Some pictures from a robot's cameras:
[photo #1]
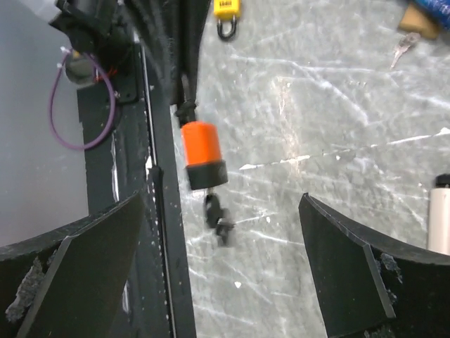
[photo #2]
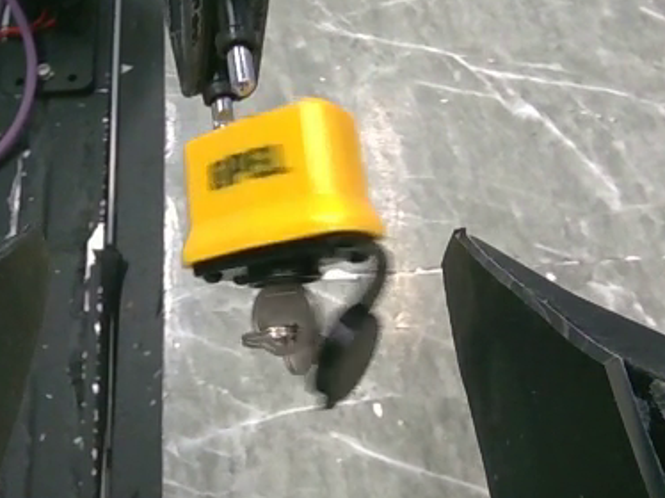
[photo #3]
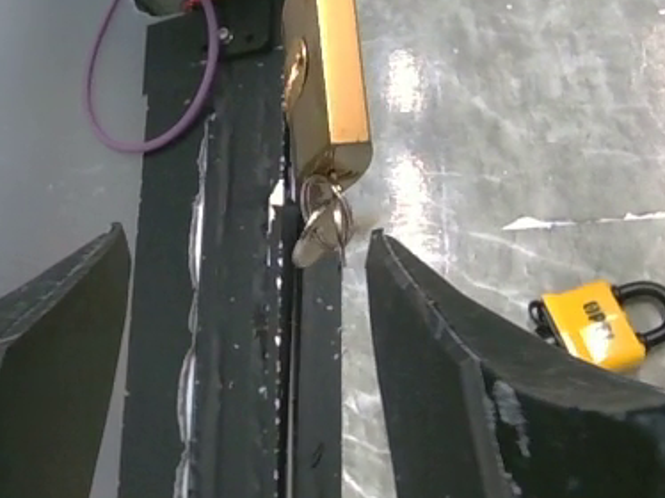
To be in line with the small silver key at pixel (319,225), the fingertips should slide 1.7 centimeters to the right.
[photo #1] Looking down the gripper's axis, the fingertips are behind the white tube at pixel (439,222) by 10.1 centimeters.
